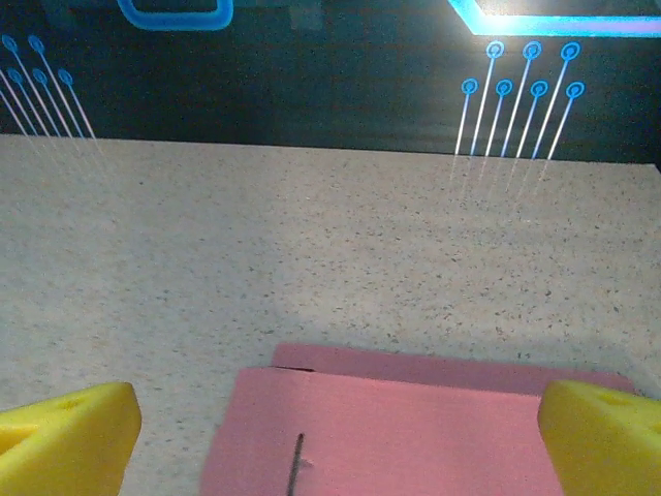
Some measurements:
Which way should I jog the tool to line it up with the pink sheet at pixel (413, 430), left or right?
The pink sheet at pixel (413, 430)? right.
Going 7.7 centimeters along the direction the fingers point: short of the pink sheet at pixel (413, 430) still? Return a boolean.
true
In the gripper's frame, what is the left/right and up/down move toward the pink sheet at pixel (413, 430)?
Move the gripper 5.3 centimeters right and 15.6 centimeters down.
